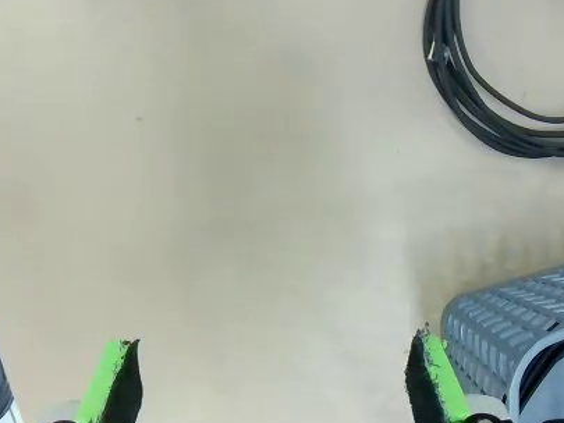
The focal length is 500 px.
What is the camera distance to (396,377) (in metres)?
0.318

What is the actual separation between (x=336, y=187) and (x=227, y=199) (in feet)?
0.220

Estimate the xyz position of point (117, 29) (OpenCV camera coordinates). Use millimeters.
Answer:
(-106, -117, 299)

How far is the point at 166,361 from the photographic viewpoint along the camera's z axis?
0.314 metres

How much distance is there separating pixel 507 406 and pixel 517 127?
0.610 ft

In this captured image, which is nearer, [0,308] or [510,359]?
[510,359]

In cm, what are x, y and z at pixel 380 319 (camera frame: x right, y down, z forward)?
(6.3, 6.9, 31.5)

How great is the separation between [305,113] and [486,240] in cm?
14.4

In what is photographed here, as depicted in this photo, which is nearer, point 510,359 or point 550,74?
point 510,359

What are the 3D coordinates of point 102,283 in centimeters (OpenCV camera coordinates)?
(-11.6, 4.6, 31.0)

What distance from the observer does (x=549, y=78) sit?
1.007 ft

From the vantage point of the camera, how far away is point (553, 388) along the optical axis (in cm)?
31.8

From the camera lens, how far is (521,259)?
31.5 cm

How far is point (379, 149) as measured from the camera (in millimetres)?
308

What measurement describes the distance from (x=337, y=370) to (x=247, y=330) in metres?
0.065

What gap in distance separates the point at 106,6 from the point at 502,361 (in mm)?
308

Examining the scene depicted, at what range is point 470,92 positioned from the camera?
294 mm

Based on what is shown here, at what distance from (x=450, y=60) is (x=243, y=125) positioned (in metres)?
0.137

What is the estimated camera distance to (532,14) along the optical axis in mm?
304

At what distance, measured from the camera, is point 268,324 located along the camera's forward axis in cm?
31.4
